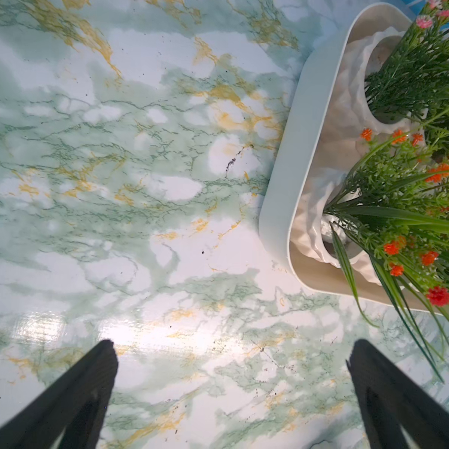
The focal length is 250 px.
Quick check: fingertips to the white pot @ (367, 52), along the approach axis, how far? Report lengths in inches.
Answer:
7.2 in.
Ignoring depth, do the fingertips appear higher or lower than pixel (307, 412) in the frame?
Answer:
Higher.
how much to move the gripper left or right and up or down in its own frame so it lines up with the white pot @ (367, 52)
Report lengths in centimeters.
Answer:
Right by 11.7 cm and up by 10.4 cm.
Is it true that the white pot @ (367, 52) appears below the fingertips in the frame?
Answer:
No.
